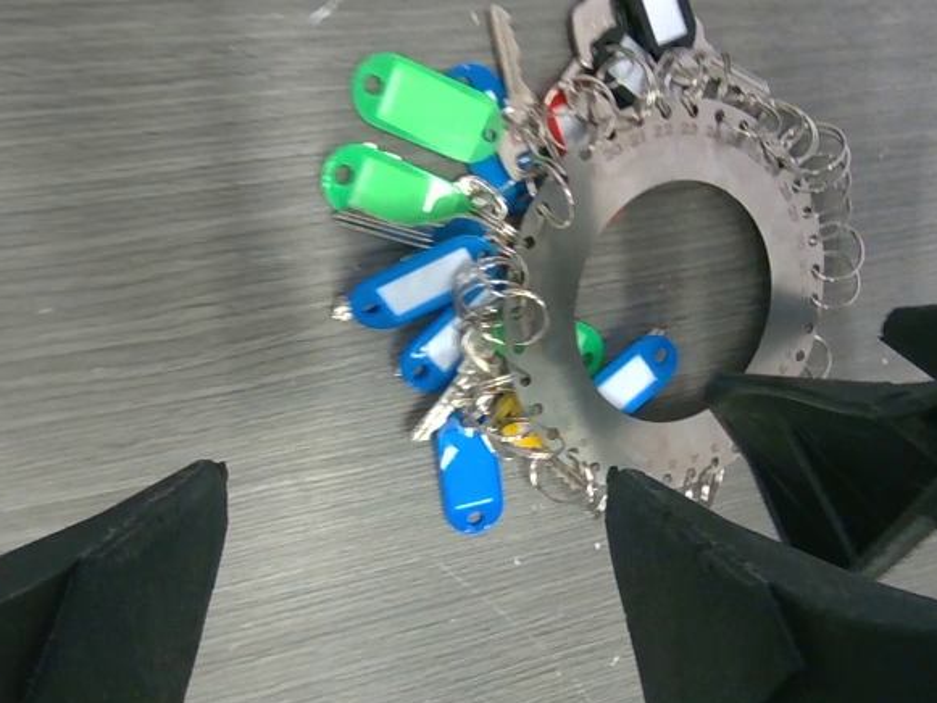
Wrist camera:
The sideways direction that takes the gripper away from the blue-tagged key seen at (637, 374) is left.
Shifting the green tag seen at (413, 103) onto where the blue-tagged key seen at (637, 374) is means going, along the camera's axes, 0.078 m to the right, 0.080 m down and 0.037 m forward.
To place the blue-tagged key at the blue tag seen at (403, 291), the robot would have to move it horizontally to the left in the image.
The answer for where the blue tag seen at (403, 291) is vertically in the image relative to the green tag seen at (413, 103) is down.
